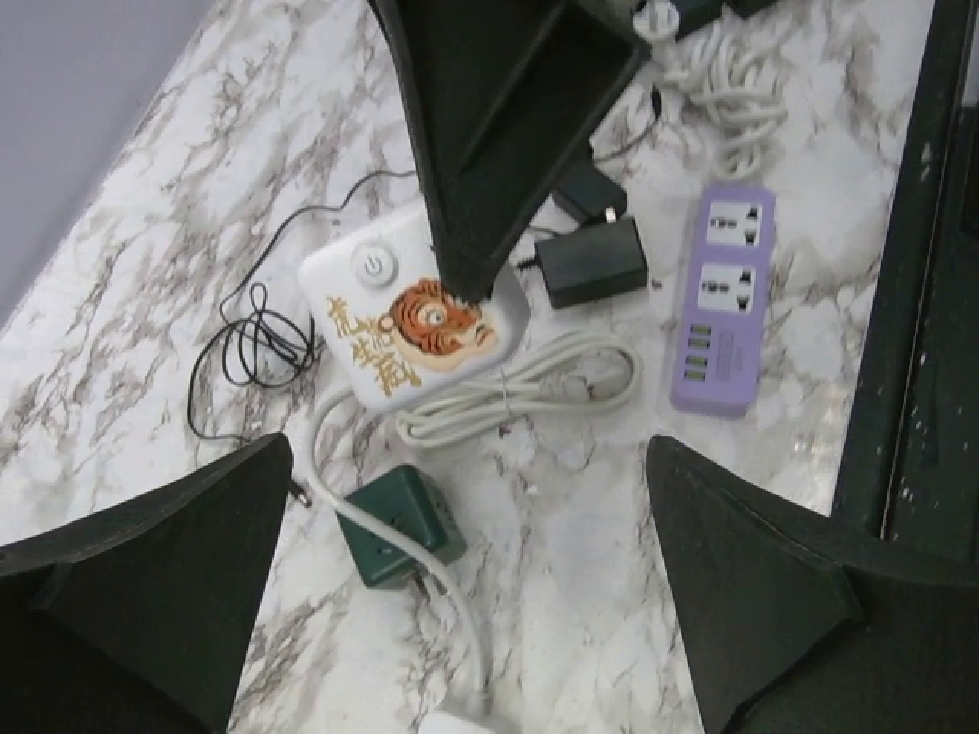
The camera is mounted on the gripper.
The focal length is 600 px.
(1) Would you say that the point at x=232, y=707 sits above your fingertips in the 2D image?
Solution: No.
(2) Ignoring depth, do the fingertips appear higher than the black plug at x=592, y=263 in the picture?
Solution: No.
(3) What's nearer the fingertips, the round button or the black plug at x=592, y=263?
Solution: The round button.
